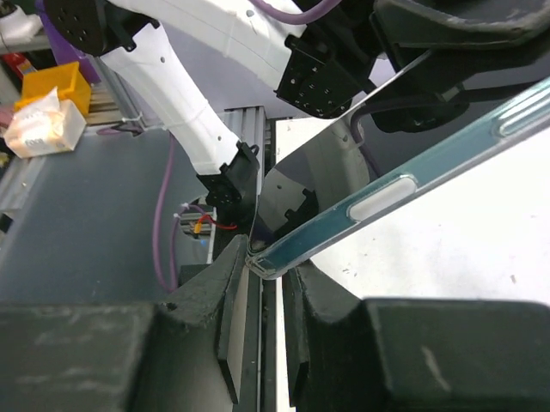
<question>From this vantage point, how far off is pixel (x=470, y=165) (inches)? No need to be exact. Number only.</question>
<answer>3</answer>
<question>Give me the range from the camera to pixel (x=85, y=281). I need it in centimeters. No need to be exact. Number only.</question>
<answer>57</answer>
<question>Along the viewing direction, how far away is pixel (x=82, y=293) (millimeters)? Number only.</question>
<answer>559</answer>
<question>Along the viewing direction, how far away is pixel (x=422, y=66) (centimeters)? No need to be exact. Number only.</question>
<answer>13</answer>
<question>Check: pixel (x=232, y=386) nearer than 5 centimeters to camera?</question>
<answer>no</answer>
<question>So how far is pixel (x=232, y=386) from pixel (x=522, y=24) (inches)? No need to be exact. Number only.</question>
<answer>5</answer>
